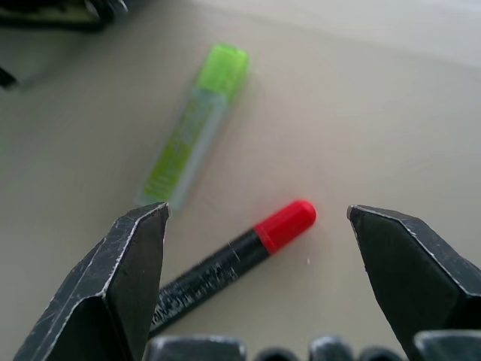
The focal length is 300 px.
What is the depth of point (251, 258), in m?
0.160
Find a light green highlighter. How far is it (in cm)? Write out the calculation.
Position in the image: (221, 77)
Edges: (178, 121), (213, 138)
Size in the image = sqrt((213 - 178)**2 + (138 - 121)**2) = 39 px
True size ~ 2.4 cm
Depth = focal length * true size / size in the image = 300 * 2.4 / 39 = 18.5 cm
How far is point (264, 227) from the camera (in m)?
0.164
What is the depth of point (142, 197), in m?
0.183
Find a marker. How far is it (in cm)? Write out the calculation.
Position in the image: (266, 238)
Edges: (218, 251), (237, 279)
Size in the image = sqrt((237 - 218)**2 + (279 - 251)**2) = 34 px
True size ~ 1.9 cm
Depth = focal length * true size / size in the image = 300 * 1.9 / 34 = 16.8 cm
